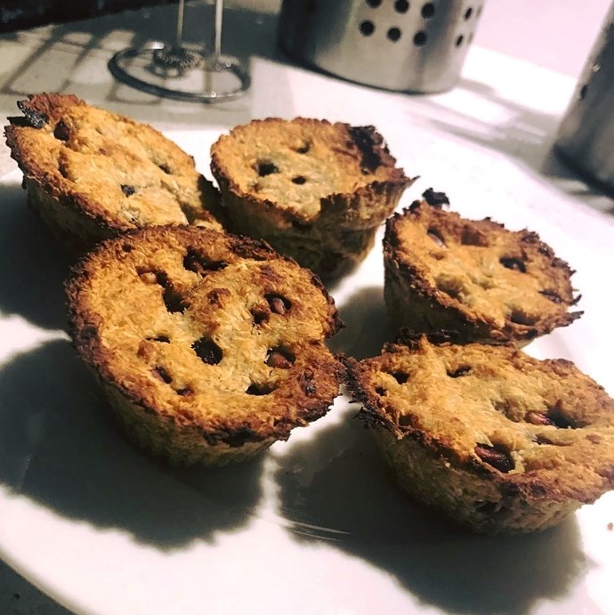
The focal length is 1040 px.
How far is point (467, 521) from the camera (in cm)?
24.0
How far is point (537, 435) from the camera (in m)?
0.24
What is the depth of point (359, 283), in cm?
31.1
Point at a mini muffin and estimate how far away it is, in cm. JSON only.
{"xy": [203, 341], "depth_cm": 24.8}
